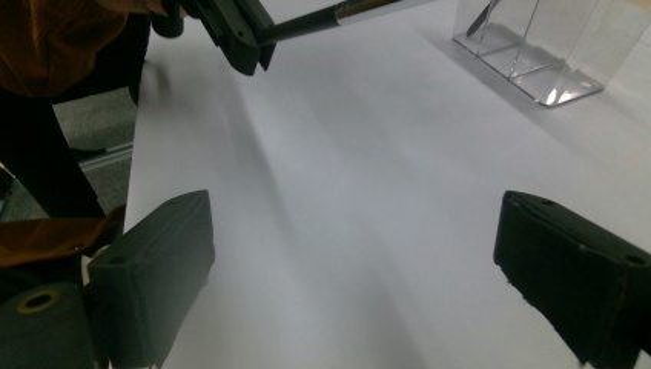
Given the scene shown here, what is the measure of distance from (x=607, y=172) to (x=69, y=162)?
53.4 cm

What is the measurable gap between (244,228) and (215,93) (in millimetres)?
156

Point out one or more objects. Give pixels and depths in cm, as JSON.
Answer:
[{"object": "holder", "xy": [550, 46], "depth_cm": 22.8}]

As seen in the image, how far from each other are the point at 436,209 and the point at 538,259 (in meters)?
0.125

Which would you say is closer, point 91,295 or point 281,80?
point 91,295

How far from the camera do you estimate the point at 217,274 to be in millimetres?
190

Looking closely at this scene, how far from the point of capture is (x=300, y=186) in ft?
0.741

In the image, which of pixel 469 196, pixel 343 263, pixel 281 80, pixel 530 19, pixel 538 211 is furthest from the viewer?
pixel 281 80

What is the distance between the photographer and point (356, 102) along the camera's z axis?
0.910ft

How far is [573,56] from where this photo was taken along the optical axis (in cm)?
21.9

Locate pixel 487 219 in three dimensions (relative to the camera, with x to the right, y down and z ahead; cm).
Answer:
(9.6, 2.1, 19.6)

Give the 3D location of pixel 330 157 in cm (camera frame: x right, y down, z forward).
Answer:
(0.4, -1.9, 24.0)

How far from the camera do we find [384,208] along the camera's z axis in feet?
0.682

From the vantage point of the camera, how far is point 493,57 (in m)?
0.280

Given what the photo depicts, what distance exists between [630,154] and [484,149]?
3.53 inches

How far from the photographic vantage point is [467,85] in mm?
278

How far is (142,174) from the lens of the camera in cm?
24.7
